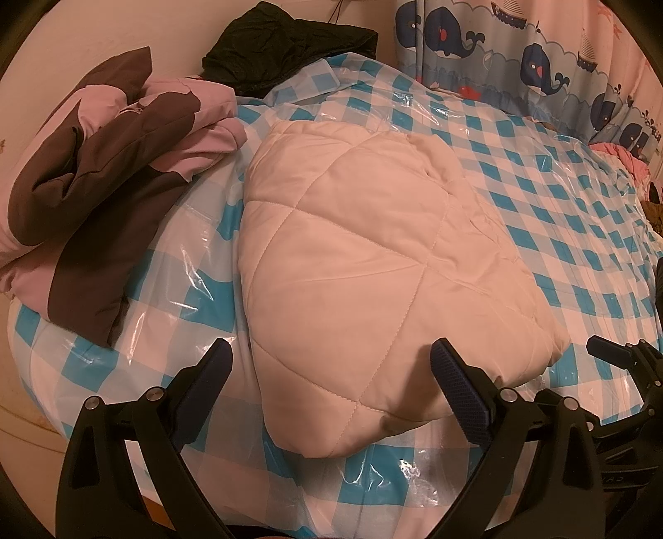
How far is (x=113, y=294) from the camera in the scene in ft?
0.571

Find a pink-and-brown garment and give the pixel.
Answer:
(103, 165)

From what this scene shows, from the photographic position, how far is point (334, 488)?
0.486 feet

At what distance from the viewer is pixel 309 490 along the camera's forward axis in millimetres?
147

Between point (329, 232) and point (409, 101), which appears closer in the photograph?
point (329, 232)

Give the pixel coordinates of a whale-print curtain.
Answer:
(517, 54)

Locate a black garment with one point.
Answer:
(286,45)

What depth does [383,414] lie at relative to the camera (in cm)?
11.5

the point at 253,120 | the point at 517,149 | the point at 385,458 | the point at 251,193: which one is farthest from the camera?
the point at 517,149

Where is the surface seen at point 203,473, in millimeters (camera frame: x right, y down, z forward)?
(-101, 162, 142)

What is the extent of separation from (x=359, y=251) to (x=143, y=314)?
0.217 m

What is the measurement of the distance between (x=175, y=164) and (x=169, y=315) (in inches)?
6.11

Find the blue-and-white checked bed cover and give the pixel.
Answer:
(580, 216)

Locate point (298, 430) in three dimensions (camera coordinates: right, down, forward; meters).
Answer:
(-0.016, 0.084, 0.119)

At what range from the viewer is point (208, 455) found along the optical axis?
0.505 feet

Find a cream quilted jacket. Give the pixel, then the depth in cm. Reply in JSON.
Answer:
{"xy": [365, 265], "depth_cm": 15.1}

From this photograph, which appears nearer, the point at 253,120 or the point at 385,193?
the point at 385,193

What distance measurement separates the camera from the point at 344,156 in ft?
0.655

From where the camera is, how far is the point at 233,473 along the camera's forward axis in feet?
0.484

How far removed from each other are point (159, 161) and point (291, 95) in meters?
0.477

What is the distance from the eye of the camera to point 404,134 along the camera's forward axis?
25.4cm

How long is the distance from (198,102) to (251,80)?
1.291 ft
